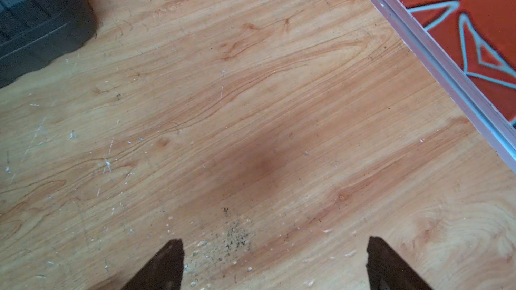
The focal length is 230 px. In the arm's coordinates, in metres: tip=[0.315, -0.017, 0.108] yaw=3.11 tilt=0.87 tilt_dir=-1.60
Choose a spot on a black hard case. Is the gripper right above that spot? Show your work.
Black hard case: pixel (5, 26)
Where the gripper would land: (276, 240)
Gap right in the picture ≈ -0.211 m
Gap up in the picture ≈ 0.138 m
Picture right, in the arm's axes = (cos(yaw), sin(yaw)) = (cos(3.11), sin(3.11)) = (-1.000, 0.032)
Picture up, in the arm's axes = (-sin(yaw), cos(yaw)) = (-0.032, -1.000)
Move = gap right × picture right + gap up × picture up = -0.211 × (-1.000, 0.032) + 0.138 × (-0.032, -1.000) = (0.207, -0.145) m
Goal = tip + move = (0.315, -0.017) + (0.207, -0.145) = (0.522, -0.162) m
Length of the move = √(0.207² + (-0.145)²) = 0.253 m
Lined up (within 0.02 m)? 0.253 ≥ 0.02, so no
